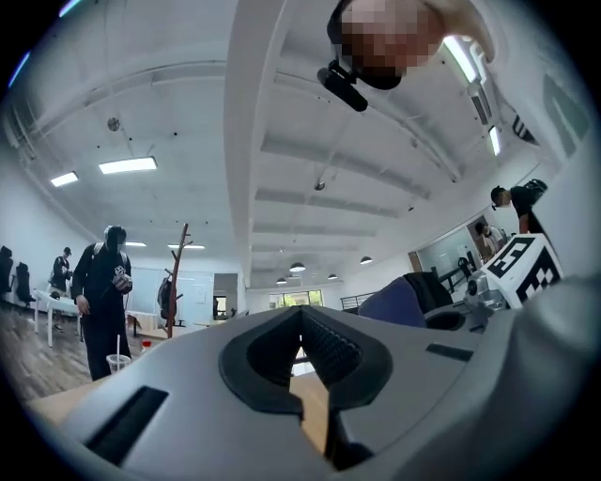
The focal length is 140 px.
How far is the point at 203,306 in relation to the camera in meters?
3.766

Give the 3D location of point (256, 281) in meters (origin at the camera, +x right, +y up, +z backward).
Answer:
(-2.009, -2.008, -6.267)

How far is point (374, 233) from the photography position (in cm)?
614.4

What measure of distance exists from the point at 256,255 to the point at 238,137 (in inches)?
203.94

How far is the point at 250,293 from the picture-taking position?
5894mm

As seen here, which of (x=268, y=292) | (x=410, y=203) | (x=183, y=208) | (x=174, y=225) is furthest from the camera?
(x=268, y=292)

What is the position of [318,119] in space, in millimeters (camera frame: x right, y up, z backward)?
(307, 1956, -1934)

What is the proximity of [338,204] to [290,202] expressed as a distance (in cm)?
145.7

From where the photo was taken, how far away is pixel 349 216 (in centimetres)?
465.2

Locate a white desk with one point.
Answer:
[62, 306]

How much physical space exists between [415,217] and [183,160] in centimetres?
757.5

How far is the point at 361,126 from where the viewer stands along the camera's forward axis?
2.029 m

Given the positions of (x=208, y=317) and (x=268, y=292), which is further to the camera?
(x=268, y=292)

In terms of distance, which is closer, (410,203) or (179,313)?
(179,313)

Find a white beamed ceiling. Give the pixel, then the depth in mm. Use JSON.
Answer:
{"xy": [376, 179], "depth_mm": 3065}

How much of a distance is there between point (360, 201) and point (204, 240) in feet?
18.007

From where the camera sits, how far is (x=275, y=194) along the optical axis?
354.5 cm

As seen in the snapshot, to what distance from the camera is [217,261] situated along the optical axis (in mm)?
4554

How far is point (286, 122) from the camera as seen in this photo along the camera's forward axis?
1.939 metres

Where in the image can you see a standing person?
(104, 292)

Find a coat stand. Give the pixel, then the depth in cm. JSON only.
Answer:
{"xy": [174, 274], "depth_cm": 77.1}
